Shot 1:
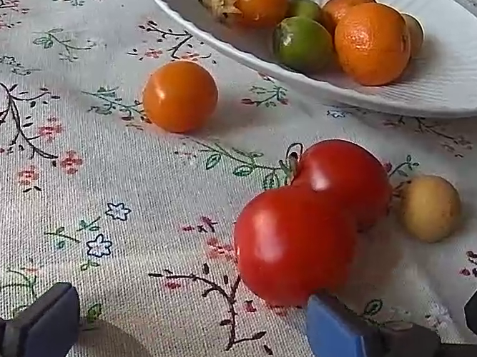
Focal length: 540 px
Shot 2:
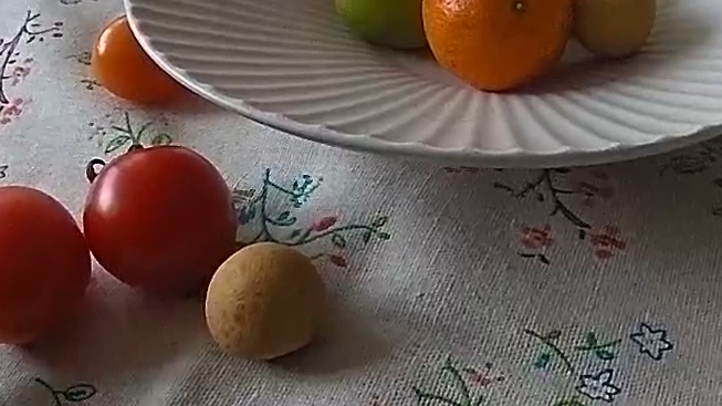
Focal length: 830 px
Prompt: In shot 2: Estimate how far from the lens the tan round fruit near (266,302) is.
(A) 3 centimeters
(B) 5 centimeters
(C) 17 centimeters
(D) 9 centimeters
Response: C

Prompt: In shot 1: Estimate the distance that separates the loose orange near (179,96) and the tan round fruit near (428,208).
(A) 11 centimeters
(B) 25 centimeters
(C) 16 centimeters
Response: A

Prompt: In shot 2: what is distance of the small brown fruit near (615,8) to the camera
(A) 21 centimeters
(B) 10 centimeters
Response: A

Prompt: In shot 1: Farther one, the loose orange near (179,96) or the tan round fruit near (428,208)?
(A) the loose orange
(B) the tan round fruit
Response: A

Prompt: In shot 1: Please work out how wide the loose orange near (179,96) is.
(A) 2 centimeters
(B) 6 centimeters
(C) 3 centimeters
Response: C

